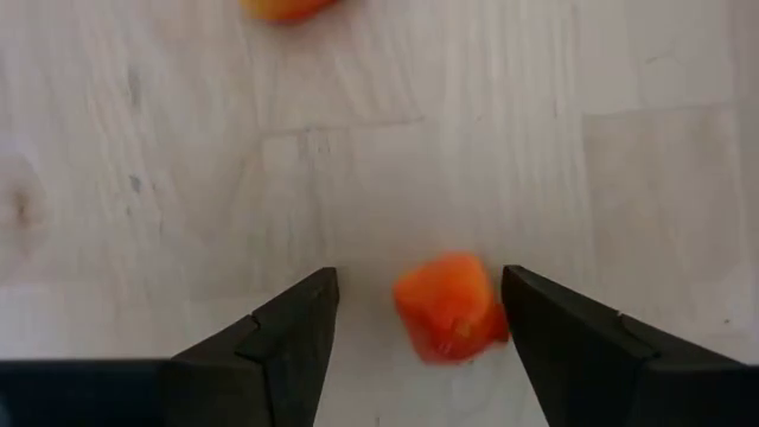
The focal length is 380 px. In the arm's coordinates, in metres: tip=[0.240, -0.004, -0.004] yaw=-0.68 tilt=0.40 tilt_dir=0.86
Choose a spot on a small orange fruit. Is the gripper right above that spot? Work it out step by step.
Small orange fruit: at (448, 308)
Where the gripper would land: (418, 280)
Error right in the picture ≈ 0.006 m
Error up in the picture ≈ -0.006 m
Picture right, in the arm's axes = (cos(yaw), sin(yaw)) = (cos(-0.68), sin(-0.68)) = (0.778, -0.629)
Picture up, in the arm's axes = (-sin(yaw), cos(yaw)) = (0.629, 0.778)
Move = error right * picture right + error up * picture up = 0.006 * (0.778, -0.629) + (-0.006) * (0.629, 0.778) = (0.001, -0.008) m
Goal = tip + move = (0.240, -0.004) + (0.001, -0.008) = (0.241, -0.012) m
Length of the move = sqrt(0.001^2 + (-0.008)^2) = 0.008 m
Lined up (within 0.02 m)? 0.008 < 0.02, so yes
